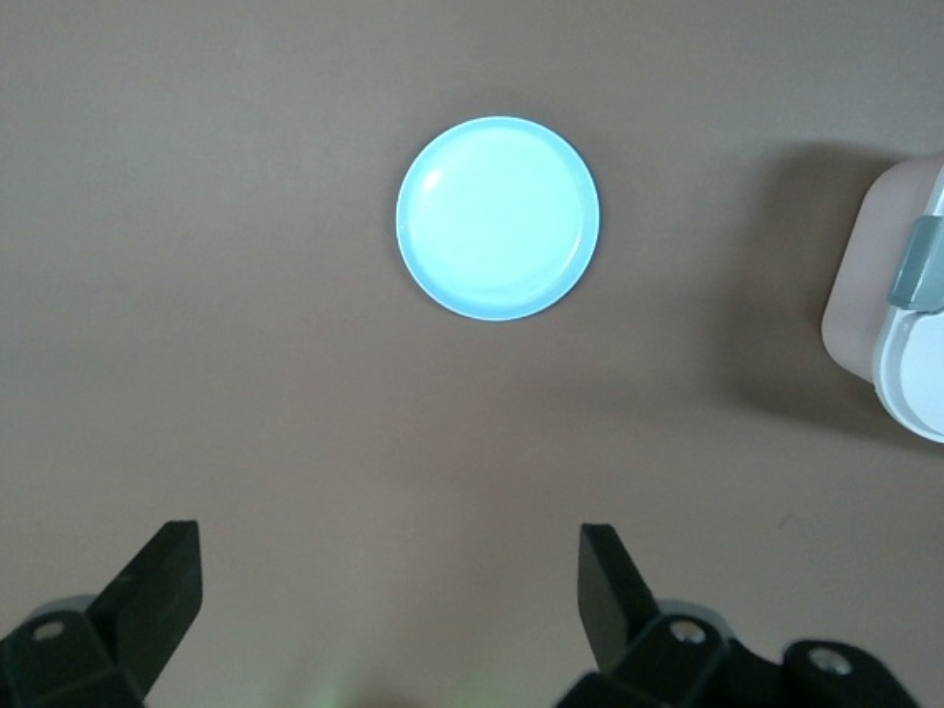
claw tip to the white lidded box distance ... 44.9 cm
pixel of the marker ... Not found
